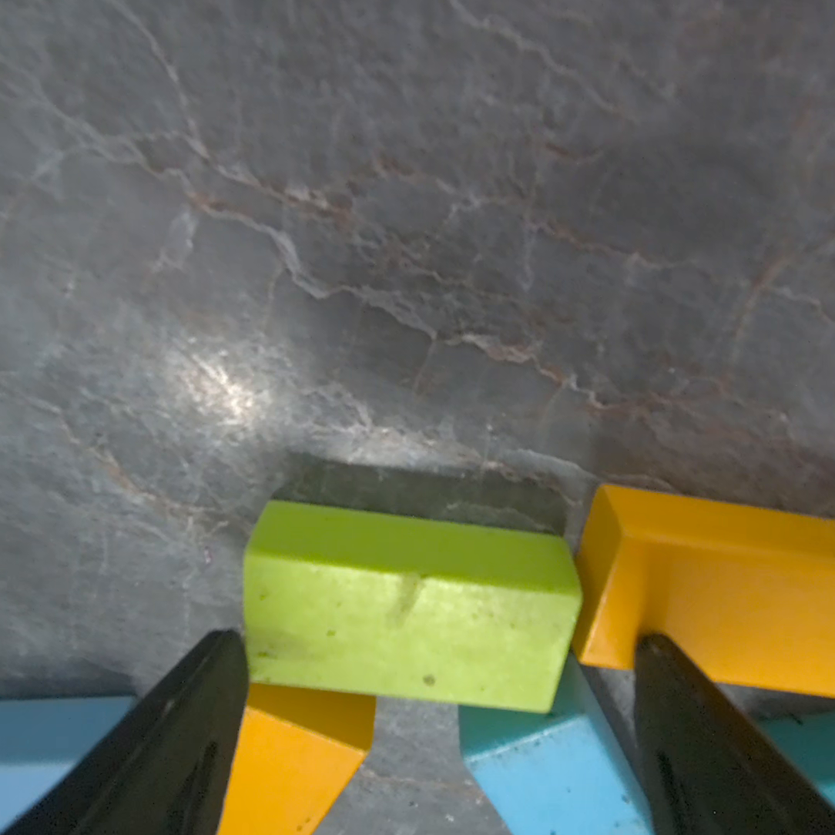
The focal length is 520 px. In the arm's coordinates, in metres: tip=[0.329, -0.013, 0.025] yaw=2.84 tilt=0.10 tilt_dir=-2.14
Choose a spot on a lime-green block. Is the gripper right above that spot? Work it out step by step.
Lime-green block: pixel (407, 611)
Spot straight below the gripper: (433, 659)
Gap right in the image ≈ -0.005 m
Gap up in the image ≈ 0.011 m
Image right, in the arm's axes = (cos(yaw), sin(yaw)) = (cos(2.84), sin(2.84)) = (-0.955, 0.297)
Image up, in the arm's axes = (-sin(yaw), cos(yaw)) = (-0.297, -0.955)
Move = gap right × image right + gap up × image up = -0.005 × (-0.955, 0.297) + 0.011 × (-0.297, -0.955) = (0.002, -0.012) m
Target = tip + move = (0.329, -0.013) + (0.002, -0.012) = (0.331, -0.025) m
Length of the move = √(0.002² + (-0.012)²) = 0.012 m
Lined up (within 0.02 m)? 0.012 < 0.02, so yes
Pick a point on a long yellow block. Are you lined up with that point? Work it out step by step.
Long yellow block: pixel (823, 611)
Spot straight below the gripper: (433, 659)
Gap right in the image ≈ 0.070 m
Gap up in the image ≈ 0.010 m
Image right, in the arm's axes = (cos(yaw), sin(yaw)) = (cos(2.84), sin(2.84)) = (-0.955, 0.297)
Image up, in the arm's axes = (-sin(yaw), cos(yaw)) = (-0.297, -0.955)
Move = gap right × image right + gap up × image up = 0.070 × (-0.955, 0.297) + 0.010 × (-0.297, -0.955) = (-0.070, 0.011) m
Target = tip + move = (0.329, -0.013) + (-0.070, 0.011) = (0.259, -0.002) m
Length of the move = √((-0.070)² + 0.011²) = 0.071 m
Lined up (within 0.02 m)? 0.071 ≥ 0.02, so no
